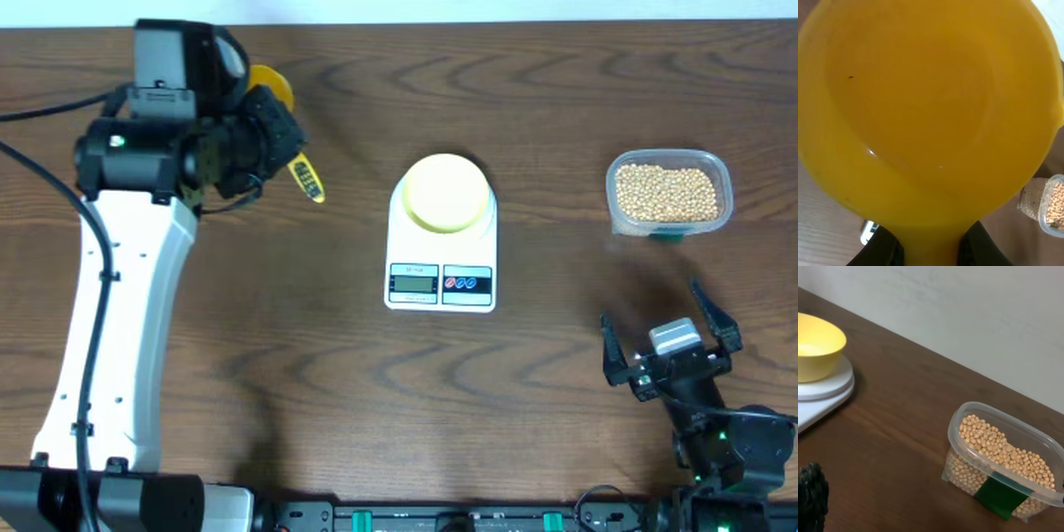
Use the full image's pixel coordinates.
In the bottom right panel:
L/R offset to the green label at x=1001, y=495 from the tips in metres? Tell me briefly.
About 0.068m to the right.
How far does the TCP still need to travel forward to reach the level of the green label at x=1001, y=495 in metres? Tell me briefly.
0.124m from the fingertips.
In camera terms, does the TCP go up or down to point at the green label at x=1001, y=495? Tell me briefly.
Down in the wrist-cam view.
